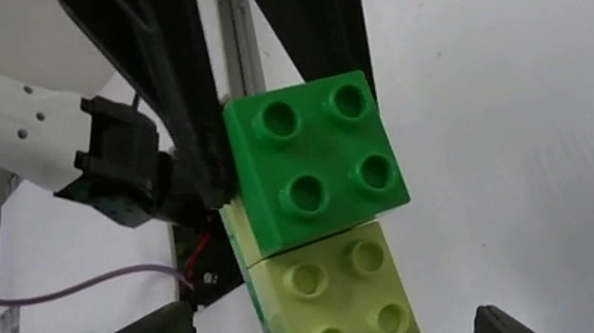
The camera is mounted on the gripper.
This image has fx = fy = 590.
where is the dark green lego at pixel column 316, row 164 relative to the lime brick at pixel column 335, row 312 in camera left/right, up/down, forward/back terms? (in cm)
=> 0.4 centimetres to the left, 3.2 centimetres up, 0.6 centimetres back
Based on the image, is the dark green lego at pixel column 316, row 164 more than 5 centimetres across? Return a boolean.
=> false
